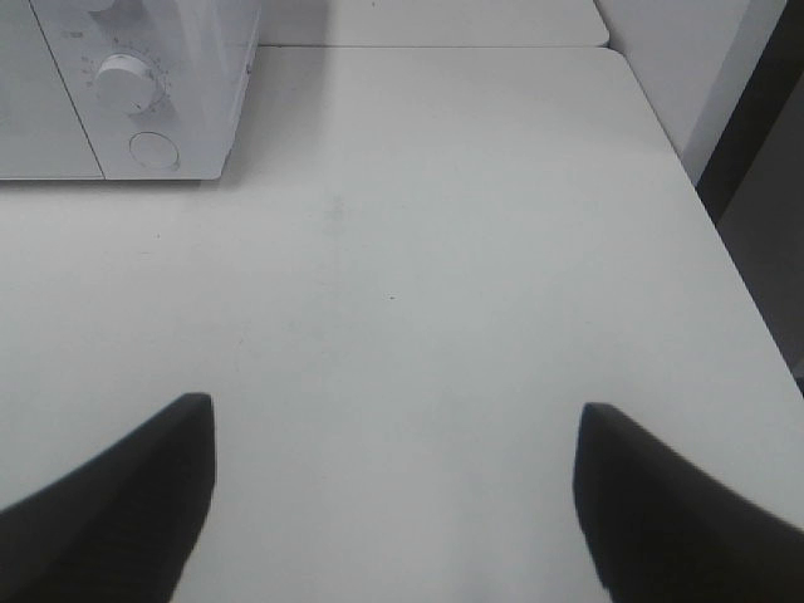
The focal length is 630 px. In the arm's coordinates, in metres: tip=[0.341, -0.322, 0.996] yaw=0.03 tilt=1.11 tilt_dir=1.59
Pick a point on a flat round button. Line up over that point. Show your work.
Flat round button: at (153, 151)
Where the gripper would land: below the picture
Error right in the picture ≈ -0.179 m
Error up in the picture ≈ 0.343 m
Picture right, in the arm's axes = (cos(yaw), sin(yaw)) = (cos(0.03), sin(0.03)) = (1.000, 0.030)
Picture up, in the arm's axes = (-sin(yaw), cos(yaw)) = (-0.030, 1.000)
Move = error right * picture right + error up * picture up = -0.179 * (1.000, 0.030) + 0.343 * (-0.030, 1.000) = (-0.189, 0.338) m
New position = tip + move = (0.341, -0.322) + (-0.189, 0.338) = (0.152, 0.016) m
Distance to move = sqrt((-0.189)^2 + 0.338^2) = 0.387 m
Lined up already (within 0.02 m)? 0.387 >= 0.02, so no
